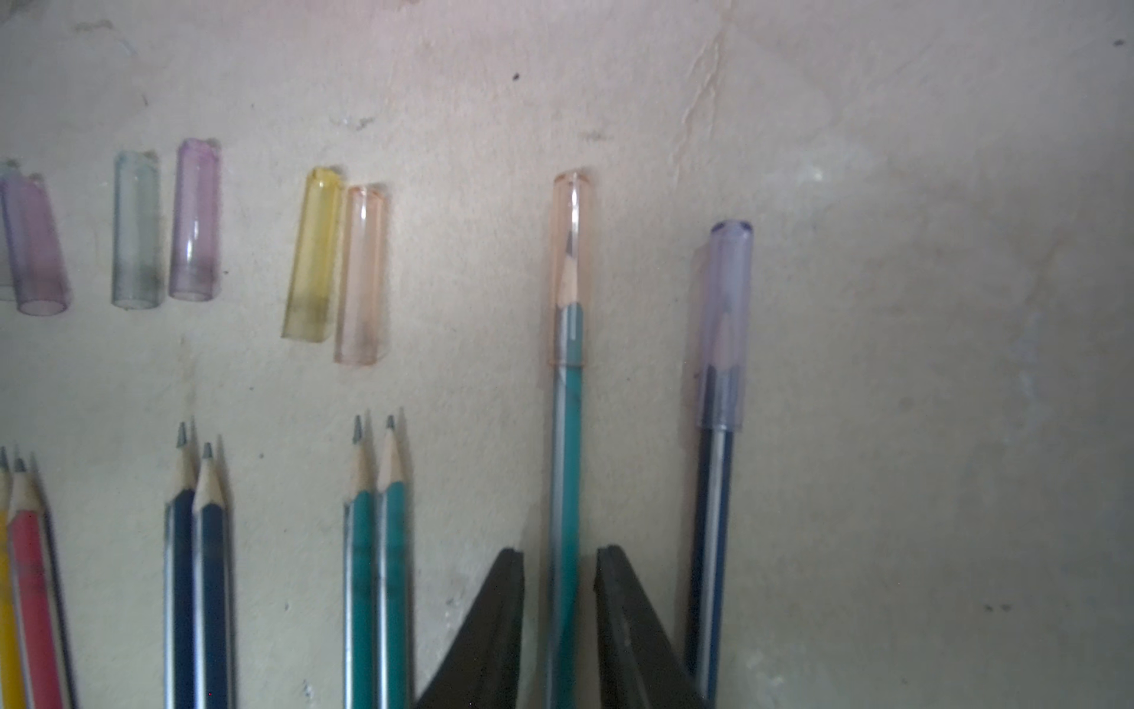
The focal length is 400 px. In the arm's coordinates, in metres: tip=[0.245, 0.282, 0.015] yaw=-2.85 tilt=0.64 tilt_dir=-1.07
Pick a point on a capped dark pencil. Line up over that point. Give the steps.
Capped dark pencil: at (711, 522)
Going straight down, the gripper lands at: (564, 574)
Gap right in the image: about 0.035 m
Gap up in the image: about 0.012 m
Image right, in the arm's axes = (cos(yaw), sin(yaw)) = (cos(-2.85), sin(-2.85)) = (-0.958, -0.287)
Image up, in the arm's axes = (-sin(yaw), cos(yaw)) = (0.287, -0.958)
Move = gap right * image right + gap up * image up = 0.035 * (-0.958, -0.287) + 0.012 * (0.287, -0.958) = (-0.030, -0.022) m
Goal = tip + move = (0.245, 0.282) + (-0.030, -0.022) = (0.215, 0.260) m
Length of the move = sqrt((-0.030)^2 + (-0.022)^2) = 0.037 m
Already lined up (within 0.02 m)? 0.037 >= 0.02, so no
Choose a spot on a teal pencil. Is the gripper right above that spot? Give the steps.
Teal pencil: at (564, 461)
Going straight down, the gripper lands at: (564, 574)
Gap right in the image: about 0.000 m
Gap up in the image: about 0.025 m
Image right, in the arm's axes = (cos(yaw), sin(yaw)) = (cos(-2.85), sin(-2.85)) = (-0.958, -0.287)
Image up, in the arm's axes = (-sin(yaw), cos(yaw)) = (0.287, -0.958)
Move = gap right * image right + gap up * image up = 0.000 * (-0.958, -0.287) + 0.025 * (0.287, -0.958) = (0.007, -0.024) m
Goal = tip + move = (0.245, 0.282) + (0.007, -0.024) = (0.252, 0.258) m
Length of the move = sqrt(0.007^2 + (-0.024)^2) = 0.025 m
Lined up (within 0.02 m)? 0.025 >= 0.02, so no
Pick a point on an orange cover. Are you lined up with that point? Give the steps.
Orange cover: at (570, 264)
Going straight down, the gripper lands at: (564, 574)
Gap right in the image: about 0.002 m
Gap up in the image: about 0.075 m
Image right, in the arm's axes = (cos(yaw), sin(yaw)) = (cos(-2.85), sin(-2.85)) = (-0.958, -0.287)
Image up, in the arm's axes = (-sin(yaw), cos(yaw)) = (0.287, -0.958)
Move = gap right * image right + gap up * image up = 0.002 * (-0.958, -0.287) + 0.075 * (0.287, -0.958) = (0.020, -0.072) m
Goal = tip + move = (0.245, 0.282) + (0.020, -0.072) = (0.265, 0.210) m
Length of the move = sqrt(0.020^2 + (-0.072)^2) = 0.075 m
Lined up (within 0.02 m)? 0.075 >= 0.02, so no
